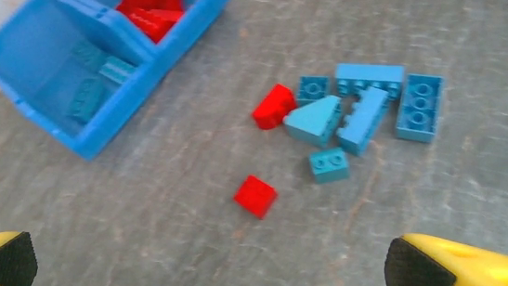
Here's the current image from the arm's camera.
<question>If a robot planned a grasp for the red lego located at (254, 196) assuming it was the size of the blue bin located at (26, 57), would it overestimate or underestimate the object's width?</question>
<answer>Overestimate</answer>
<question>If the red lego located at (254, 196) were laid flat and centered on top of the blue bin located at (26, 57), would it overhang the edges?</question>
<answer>No</answer>
